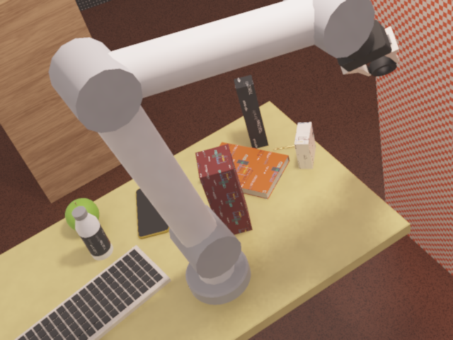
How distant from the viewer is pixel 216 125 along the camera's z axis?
9.331 ft

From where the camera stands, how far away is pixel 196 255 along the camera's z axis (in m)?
1.181

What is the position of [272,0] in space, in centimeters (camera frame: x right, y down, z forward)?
(24.5, -89.6, 343.3)

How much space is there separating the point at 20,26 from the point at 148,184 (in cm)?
143.1

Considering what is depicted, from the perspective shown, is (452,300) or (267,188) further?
(452,300)

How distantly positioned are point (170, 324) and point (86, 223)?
278 mm

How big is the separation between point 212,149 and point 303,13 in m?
0.423

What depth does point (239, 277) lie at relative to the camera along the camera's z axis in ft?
4.202

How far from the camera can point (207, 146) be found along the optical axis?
1.615 m

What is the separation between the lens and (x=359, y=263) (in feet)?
4.288

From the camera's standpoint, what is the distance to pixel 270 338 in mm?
2074

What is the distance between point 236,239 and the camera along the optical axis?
120.4cm

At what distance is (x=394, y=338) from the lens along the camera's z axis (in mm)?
1977

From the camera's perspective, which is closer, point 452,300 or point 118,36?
point 452,300

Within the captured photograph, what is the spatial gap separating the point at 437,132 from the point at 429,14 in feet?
1.168

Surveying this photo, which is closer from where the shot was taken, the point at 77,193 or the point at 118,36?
the point at 77,193

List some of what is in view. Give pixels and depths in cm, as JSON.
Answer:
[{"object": "bottle", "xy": [92, 234], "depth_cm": 137.8}]

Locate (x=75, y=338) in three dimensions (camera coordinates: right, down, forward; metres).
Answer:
(-0.300, 0.334, 1.291)
